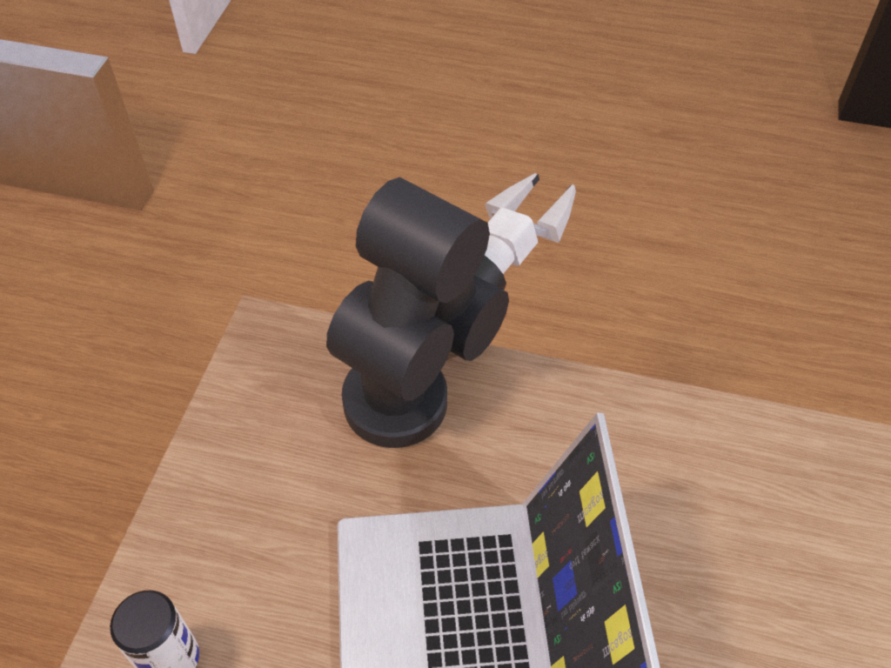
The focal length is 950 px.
<question>How far from the camera would you say the can at 153,632 is?</question>
<answer>0.95 m</answer>
<question>What's the distance from my viewpoint to the point at 25,261?</question>
<answer>2.22 m</answer>
<question>Find the depth of the point at 352,637.</question>
<answer>1.06 m</answer>
<question>The point at 420,337 — depth?</question>
<answer>1.08 m</answer>
<question>What's the depth of the point at 50,401 in this frame?</question>
<answer>1.99 m</answer>
<question>Which of these two is further from the camera: the point at 351,19, the point at 796,429?</question>
<answer>the point at 351,19</answer>
<question>Distance from the point at 796,429 to the can at 153,632?</question>
<answer>0.82 m</answer>
<question>What's the distance between the point at 351,19 and the point at 25,261?</question>
<answer>1.18 m</answer>
